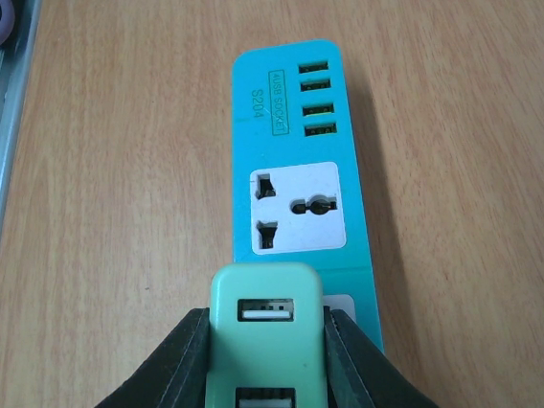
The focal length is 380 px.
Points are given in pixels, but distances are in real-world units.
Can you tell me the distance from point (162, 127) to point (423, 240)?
0.140 metres

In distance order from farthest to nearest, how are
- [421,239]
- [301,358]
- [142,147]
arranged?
[142,147], [421,239], [301,358]

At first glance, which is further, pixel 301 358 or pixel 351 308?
pixel 351 308

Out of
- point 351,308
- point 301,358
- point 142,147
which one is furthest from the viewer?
point 142,147

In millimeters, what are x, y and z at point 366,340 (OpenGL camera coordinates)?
(18, -26, -73)

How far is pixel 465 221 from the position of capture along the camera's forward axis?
0.519 feet

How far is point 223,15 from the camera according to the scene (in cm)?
22.1

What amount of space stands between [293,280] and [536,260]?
0.389 feet

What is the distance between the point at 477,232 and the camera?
0.156m

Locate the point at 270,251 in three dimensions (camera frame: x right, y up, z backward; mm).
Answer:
(-1, -17, -136)

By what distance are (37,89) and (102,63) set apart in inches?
1.73

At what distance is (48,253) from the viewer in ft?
0.603

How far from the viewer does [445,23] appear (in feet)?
0.639

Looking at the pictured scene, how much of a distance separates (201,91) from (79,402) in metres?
0.159

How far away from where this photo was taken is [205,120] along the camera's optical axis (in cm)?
19.7

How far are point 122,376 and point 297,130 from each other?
126mm

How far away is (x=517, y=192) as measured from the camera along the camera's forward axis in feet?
0.522

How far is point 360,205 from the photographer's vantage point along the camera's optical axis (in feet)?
0.448

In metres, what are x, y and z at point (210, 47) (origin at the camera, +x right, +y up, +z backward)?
(-0.036, 0.090, -0.214)

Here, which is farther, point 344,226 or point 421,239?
point 421,239

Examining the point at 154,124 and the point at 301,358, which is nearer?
the point at 301,358

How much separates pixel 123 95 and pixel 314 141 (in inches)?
4.97

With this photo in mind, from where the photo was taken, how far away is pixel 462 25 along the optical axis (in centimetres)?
19.3
